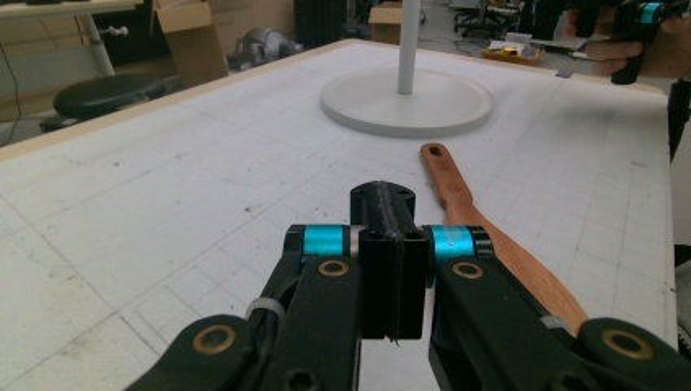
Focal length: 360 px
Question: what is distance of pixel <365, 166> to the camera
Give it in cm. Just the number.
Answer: 31.8

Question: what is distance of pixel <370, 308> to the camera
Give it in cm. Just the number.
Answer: 7.5

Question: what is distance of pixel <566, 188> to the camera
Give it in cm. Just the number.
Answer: 29.0

